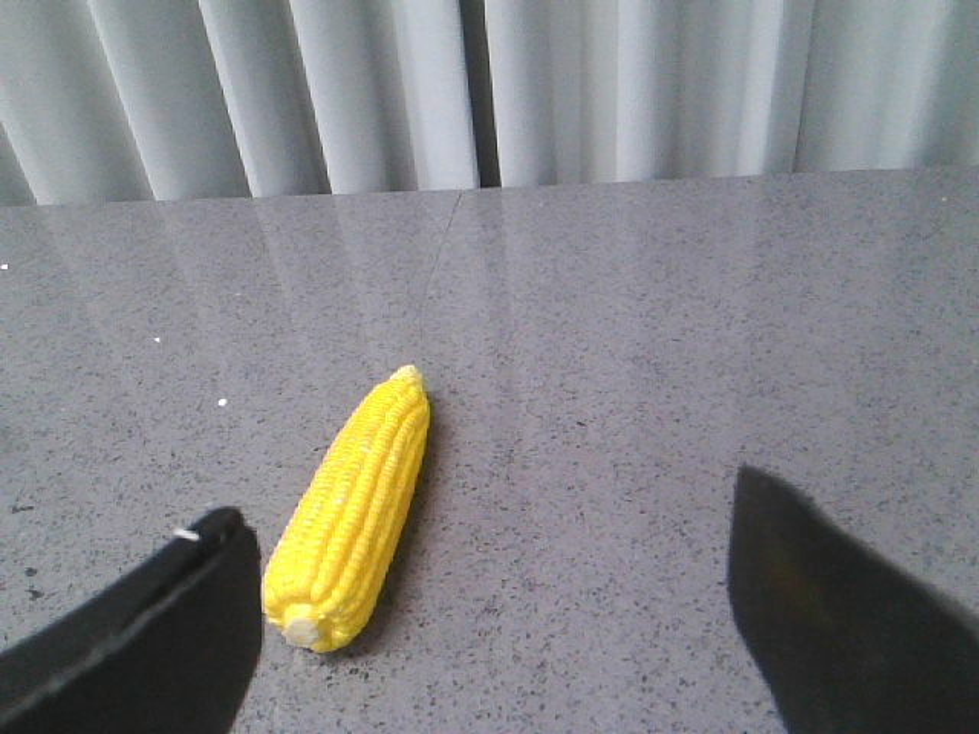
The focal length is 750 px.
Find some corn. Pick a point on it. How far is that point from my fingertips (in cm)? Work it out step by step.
Where the fingertips would meet: pixel (503, 555), depth ≈ 11.7 cm
Corn: pixel (354, 506), depth ≈ 33.6 cm
Forward = object depth - fingertip depth = 33.6 - 11.7 = 21.9 cm
Right of the fingertips ≈ -6.1 cm
Down from the fingertips ≈ 3.8 cm
Straight-line distance = sqrt(forward^2 + right^2 + down^2) = sqrt(21.9^2 + (-6.1)^2 + 3.8^2) = 23.0 cm
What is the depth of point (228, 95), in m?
0.73
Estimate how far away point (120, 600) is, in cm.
8.6
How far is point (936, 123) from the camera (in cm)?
68.0
